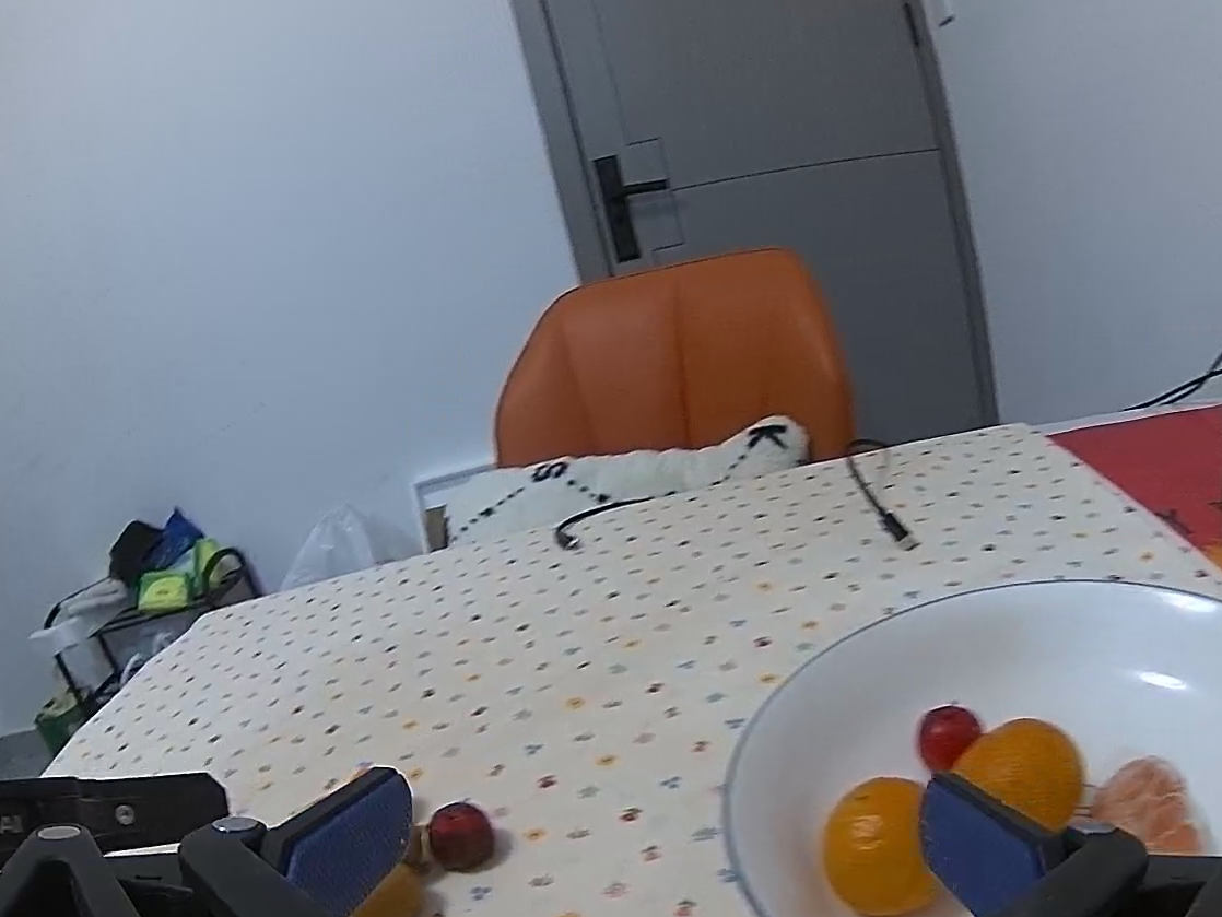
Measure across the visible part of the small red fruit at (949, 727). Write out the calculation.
Real size ≈ 2.2 cm
Edge pixels: (921, 760), (966, 709)
Size in pixels = √((966 - 921)² + (760 - 709)²) = 68 px
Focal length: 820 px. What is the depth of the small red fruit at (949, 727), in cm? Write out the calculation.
Distance = focal length · real size / size in pixels = 820 · 2.2 / 68 = 26.5 cm
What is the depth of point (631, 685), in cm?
37.7
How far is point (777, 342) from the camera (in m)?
0.912
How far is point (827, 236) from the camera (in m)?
1.646
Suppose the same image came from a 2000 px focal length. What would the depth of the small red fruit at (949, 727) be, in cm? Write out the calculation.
Distance = focal length · real size / size in pixels = 2000 · 2.2 / 68 = 64.7 cm
